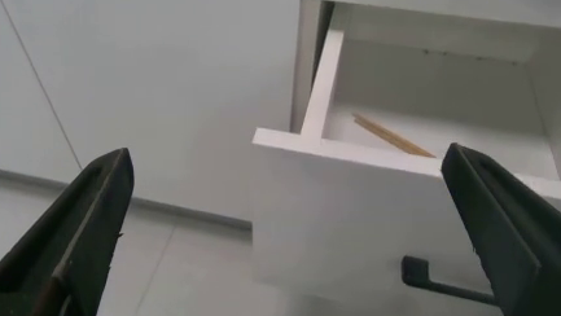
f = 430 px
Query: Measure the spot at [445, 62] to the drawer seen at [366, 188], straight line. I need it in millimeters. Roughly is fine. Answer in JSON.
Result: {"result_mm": 431}
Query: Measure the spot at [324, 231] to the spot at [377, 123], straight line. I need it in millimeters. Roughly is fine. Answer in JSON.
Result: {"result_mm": 246}
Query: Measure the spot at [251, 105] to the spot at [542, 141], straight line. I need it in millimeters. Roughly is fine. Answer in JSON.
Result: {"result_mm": 373}
